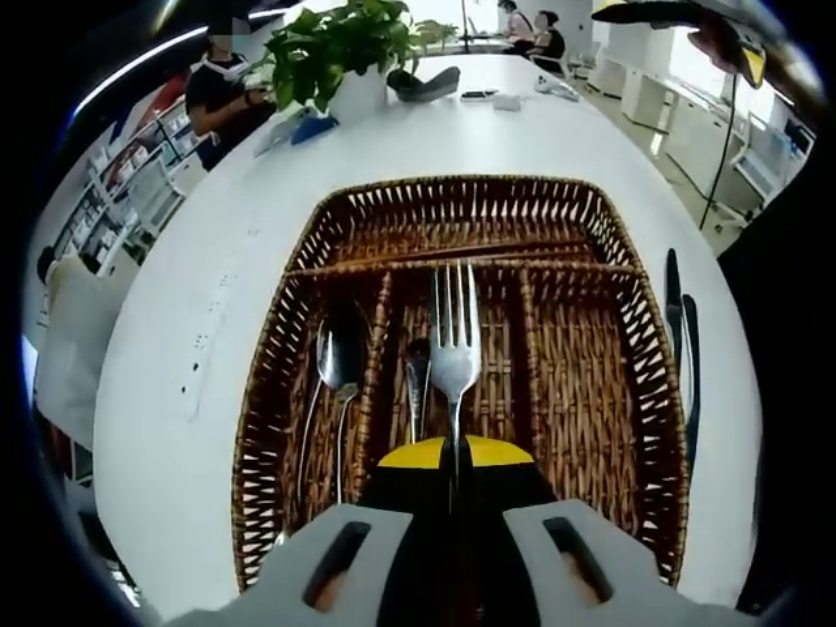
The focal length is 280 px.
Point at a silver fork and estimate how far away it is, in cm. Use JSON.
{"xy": [457, 359], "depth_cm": 13.6}
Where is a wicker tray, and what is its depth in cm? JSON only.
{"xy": [579, 385], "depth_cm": 16.2}
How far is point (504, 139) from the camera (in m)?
0.340
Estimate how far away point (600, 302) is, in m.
0.185
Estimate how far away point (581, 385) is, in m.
0.161
